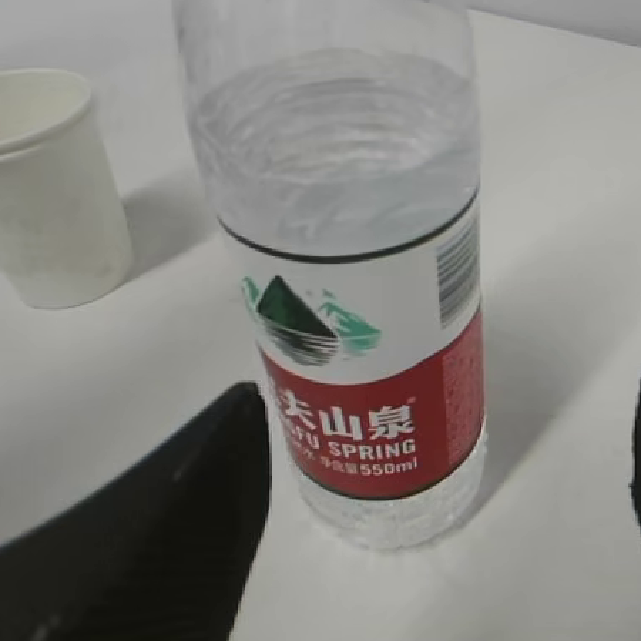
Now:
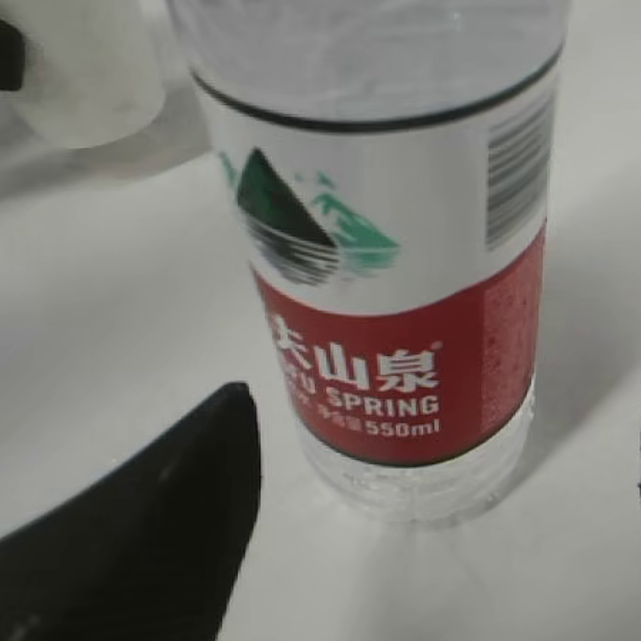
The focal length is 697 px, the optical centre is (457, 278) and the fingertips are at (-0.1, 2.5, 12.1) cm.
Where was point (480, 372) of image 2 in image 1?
[444, 417]
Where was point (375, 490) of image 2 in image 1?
[367, 523]
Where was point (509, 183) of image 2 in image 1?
[453, 280]
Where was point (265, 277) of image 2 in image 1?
[280, 363]
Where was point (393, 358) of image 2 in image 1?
[380, 413]
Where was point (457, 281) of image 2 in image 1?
[424, 351]
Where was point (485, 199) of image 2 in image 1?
[438, 294]
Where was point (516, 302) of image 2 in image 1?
[466, 362]
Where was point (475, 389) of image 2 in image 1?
[441, 431]
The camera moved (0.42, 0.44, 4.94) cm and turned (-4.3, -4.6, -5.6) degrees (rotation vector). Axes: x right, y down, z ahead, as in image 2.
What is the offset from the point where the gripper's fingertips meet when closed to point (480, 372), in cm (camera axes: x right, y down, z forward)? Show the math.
Match in image 1: (444, 417)
Lens distortion: small
Without the rotation = (444, 417) rotated by (4.3, 4.6, 5.6) degrees = (489, 364)
Shift in x = 489 - 480 = 9 px, too small to triangulate
Depth ≈ 14.4 cm
Right of the camera = (x - centre x) × depth / focal length = (480 - 457) × 14.4 / 697 = 0.5 cm
Down from the camera = (y - centre y) × depth / focal length = (372 - 278) × 14.4 / 697 = 1.9 cm
Offset = (right, down, depth) - fingertips = (0.5, 1.9, 14.4) - (-0.1, 2.5, 12.1) = (0.6, -0.6, 2.3) cm
If I closed now, would that point be between the fingertips? no
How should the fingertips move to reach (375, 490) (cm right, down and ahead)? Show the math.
Match in image 1: (367, 523)
Lens distortion: small
Without the rotation = (367, 523) rotated by (4.3, 4.6, 5.6) degrees = (405, 457)
Shift in y = 457 - 490 = -33 px
Pixels from centre = 457 - 278 = 179 px
Depth = (focal length × move down - pixels from centre × move ahead) / shift = (697 × 0.44 - 179 × 4.94) / (-33) = (306.68 - 884.26) / (-33) = -577.58 / (-33) = 17.5 cm
Right of the camera = (x - centre x) × depth / focal length = (375 - 457) × 17.5 / 697 = -2.1 cm
Down from the camera = (y - centre y) × depth / focal length = (490 - 278) × 17.5 / 697 = 5.3 cm
Offset = (right, down, depth) - fingertips = (-2.1, 5.3, 17.5) - (-0.1, 2.5, 12.1) = (-2.0, 2.8, 5.4) cm
If I closed now, would that point be between the fingertips? no
